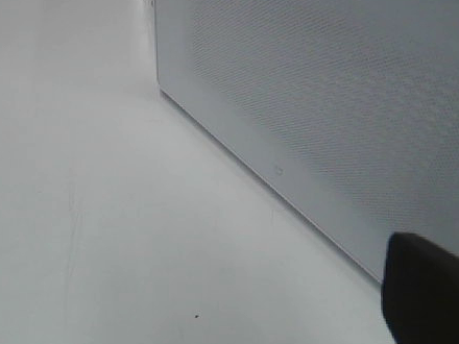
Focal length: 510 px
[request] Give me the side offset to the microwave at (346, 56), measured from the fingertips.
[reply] right 10.2 cm
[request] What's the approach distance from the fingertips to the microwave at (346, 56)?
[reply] 21.0 cm
